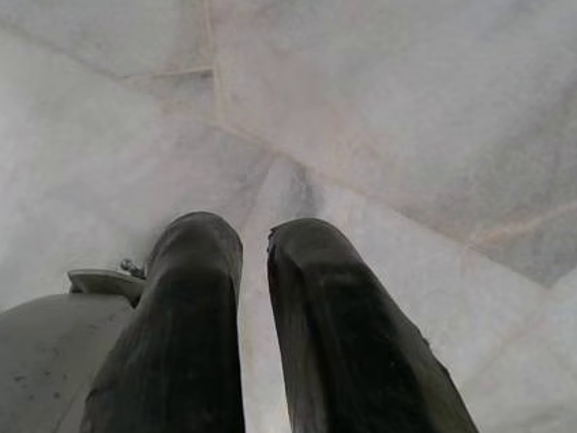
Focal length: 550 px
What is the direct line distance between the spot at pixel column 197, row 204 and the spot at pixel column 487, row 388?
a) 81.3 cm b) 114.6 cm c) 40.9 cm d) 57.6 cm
c) 40.9 cm
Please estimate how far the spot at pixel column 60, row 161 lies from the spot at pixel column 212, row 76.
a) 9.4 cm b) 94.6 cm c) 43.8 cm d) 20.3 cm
d) 20.3 cm
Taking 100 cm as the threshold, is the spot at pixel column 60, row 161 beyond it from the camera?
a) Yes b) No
b) No
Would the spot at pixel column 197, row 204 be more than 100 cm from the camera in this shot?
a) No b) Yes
a) No
